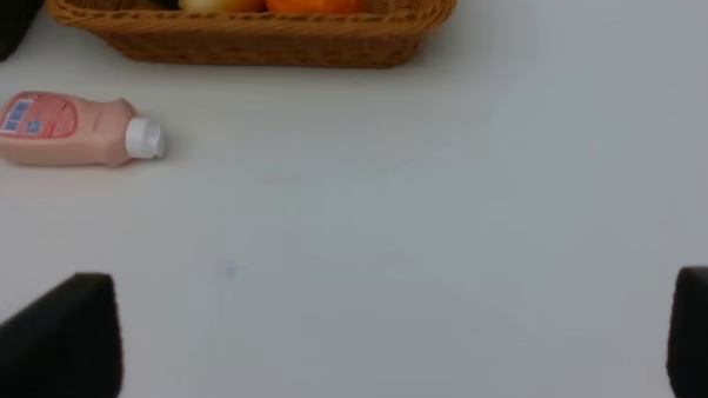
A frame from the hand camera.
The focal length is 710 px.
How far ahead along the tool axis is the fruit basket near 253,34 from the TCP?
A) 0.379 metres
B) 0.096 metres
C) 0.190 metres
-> A
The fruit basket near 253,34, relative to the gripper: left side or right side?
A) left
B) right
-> A
